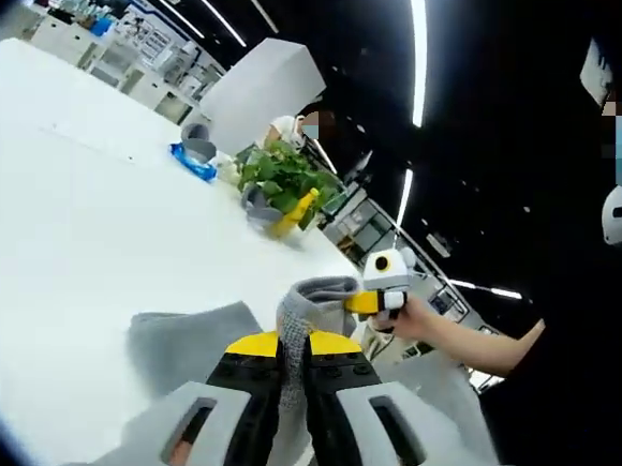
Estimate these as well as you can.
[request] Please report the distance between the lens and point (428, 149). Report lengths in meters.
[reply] 3.08 m
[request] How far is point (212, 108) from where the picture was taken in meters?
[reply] 2.93 m
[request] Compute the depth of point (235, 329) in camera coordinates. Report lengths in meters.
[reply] 0.27 m
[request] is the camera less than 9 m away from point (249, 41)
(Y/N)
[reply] Y
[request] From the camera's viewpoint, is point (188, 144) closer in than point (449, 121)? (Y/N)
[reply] Y
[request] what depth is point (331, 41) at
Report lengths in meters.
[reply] 2.38 m
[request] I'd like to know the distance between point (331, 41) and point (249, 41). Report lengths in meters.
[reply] 2.35 m
